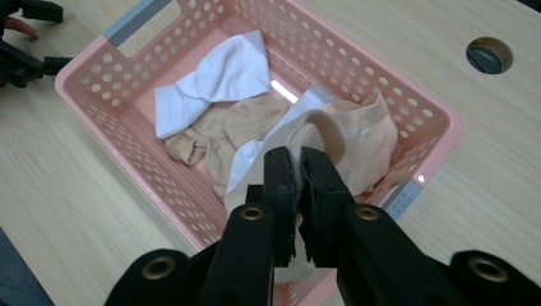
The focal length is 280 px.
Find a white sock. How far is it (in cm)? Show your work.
Position in the image: (223, 70)
Endpoints: (156, 107), (266, 56)
Apparent size = √((266 − 156)² + (107 − 56)²) = 121 px
Actual size ≈ 13.8 cm
Depth = focal length × actual size / apparent size = 280 × 13.8 / 121 = 31.9 cm
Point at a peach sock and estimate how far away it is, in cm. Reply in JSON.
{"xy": [364, 137], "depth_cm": 23.5}
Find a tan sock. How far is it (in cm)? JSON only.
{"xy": [227, 130], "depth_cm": 28.7}
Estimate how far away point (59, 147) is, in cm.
32.3
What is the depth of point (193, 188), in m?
0.295
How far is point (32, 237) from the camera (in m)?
0.297
